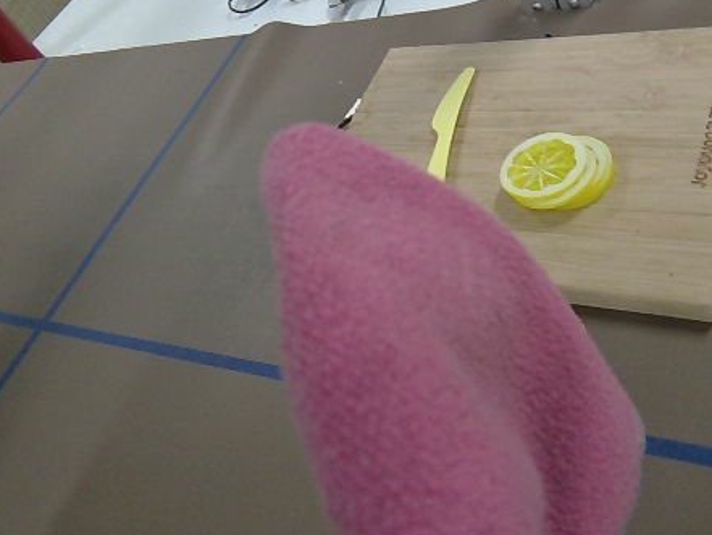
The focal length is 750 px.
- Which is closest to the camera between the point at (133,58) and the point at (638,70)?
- the point at (638,70)
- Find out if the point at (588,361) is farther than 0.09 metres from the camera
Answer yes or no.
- yes
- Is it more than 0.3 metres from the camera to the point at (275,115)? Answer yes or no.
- yes
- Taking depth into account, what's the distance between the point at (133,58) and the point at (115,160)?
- around 0.210 metres
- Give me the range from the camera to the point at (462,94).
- around 0.593 metres
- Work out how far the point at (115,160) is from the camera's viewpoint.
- around 0.825 metres
